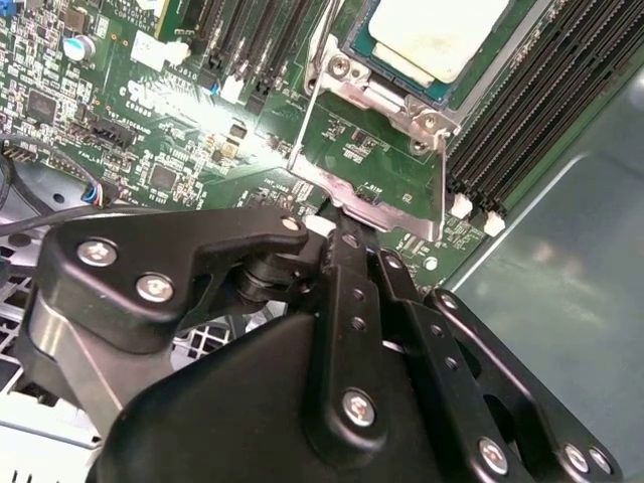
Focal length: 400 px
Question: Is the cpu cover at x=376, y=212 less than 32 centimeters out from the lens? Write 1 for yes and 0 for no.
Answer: 1

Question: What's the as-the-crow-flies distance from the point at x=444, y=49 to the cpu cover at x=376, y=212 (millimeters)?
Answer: Just about 70 millimeters.

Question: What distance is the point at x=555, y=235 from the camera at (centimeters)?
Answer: Close to 17.6 centimeters.

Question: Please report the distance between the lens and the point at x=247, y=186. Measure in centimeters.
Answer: I'd say 19.7 centimeters.

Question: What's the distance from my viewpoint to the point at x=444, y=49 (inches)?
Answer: It's roughly 6.2 inches from the lens.

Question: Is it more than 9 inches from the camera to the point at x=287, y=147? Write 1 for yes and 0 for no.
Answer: 0

